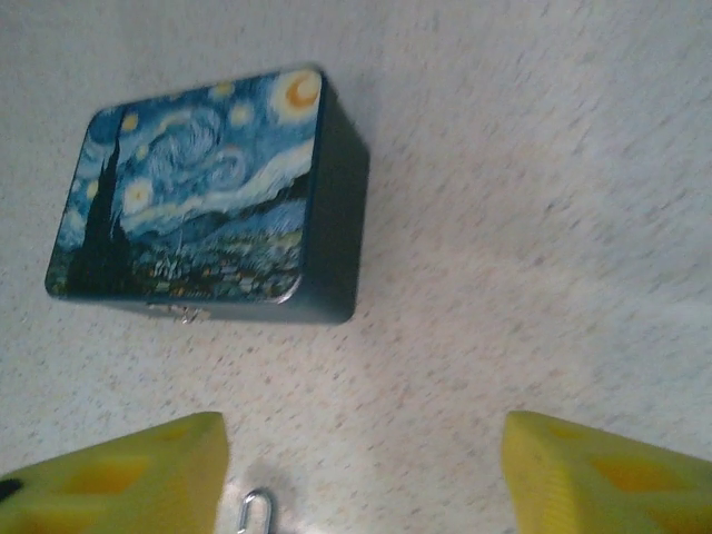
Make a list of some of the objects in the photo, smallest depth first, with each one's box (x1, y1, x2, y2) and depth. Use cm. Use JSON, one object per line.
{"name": "blue metal tin box", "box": [46, 68, 369, 323], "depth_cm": 21.8}
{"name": "silver padlock", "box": [237, 488, 275, 534], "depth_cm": 25.0}

